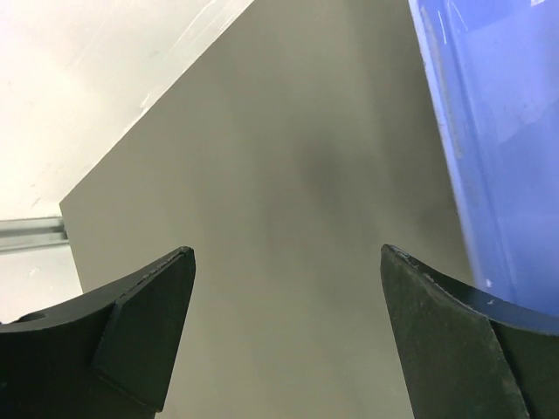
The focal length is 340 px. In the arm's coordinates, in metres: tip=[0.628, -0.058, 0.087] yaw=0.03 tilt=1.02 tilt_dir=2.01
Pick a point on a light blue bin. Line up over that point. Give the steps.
Light blue bin: at (490, 51)
Going straight down, the gripper lands at: (339, 246)
Gap right in the picture ~ 0.077 m
Gap up in the picture ~ 0.089 m
Picture right, in the arm's axes = (cos(yaw), sin(yaw)) = (cos(0.03), sin(0.03)) = (1.000, 0.030)
Picture up, in the arm's axes = (-sin(yaw), cos(yaw)) = (-0.030, 1.000)
Move = gap right * picture right + gap up * picture up = 0.077 * (1.000, 0.030) + 0.089 * (-0.030, 1.000) = (0.074, 0.091) m
Goal = tip + move = (0.628, -0.058) + (0.074, 0.091) = (0.702, 0.033) m
Distance to move = sqrt(0.074**2 + 0.091**2) = 0.117 m
Lined up to begin with (within 0.02 m)? 0.117 >= 0.02, so no
